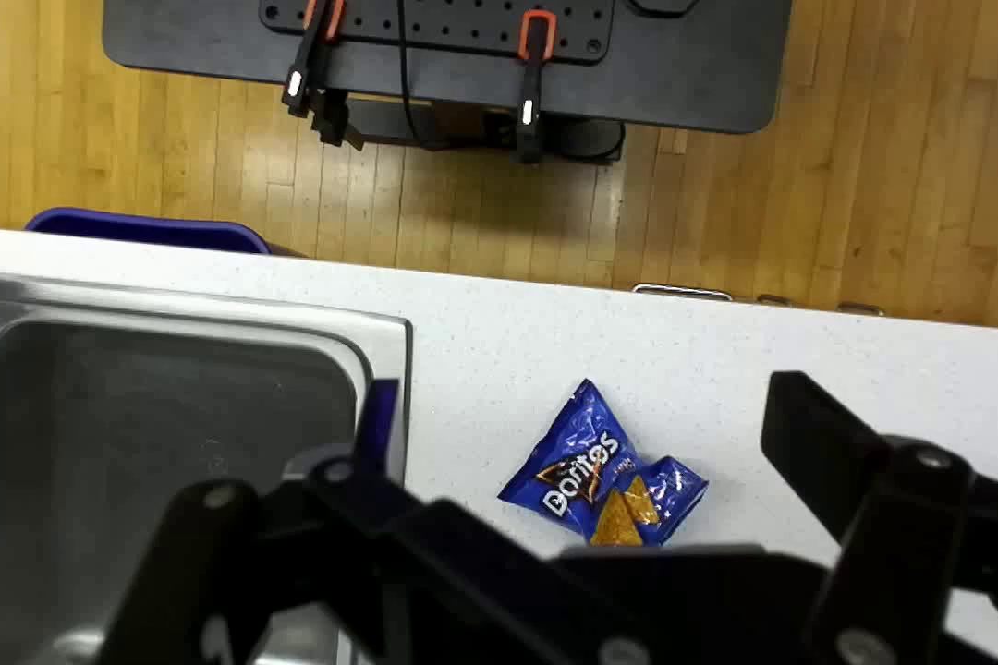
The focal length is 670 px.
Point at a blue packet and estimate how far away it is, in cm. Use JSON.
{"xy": [571, 483], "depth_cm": 56.1}
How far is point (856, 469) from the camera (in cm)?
12.1
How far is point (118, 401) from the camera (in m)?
0.76
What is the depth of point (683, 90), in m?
0.58
